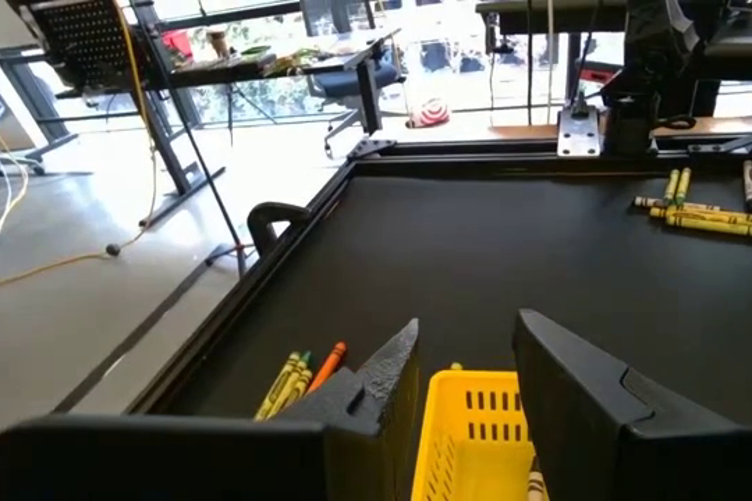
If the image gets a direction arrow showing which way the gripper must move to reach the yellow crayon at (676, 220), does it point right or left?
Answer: Right
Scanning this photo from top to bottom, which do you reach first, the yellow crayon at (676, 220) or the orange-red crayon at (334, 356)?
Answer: The yellow crayon
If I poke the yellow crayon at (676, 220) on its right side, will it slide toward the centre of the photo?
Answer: Yes
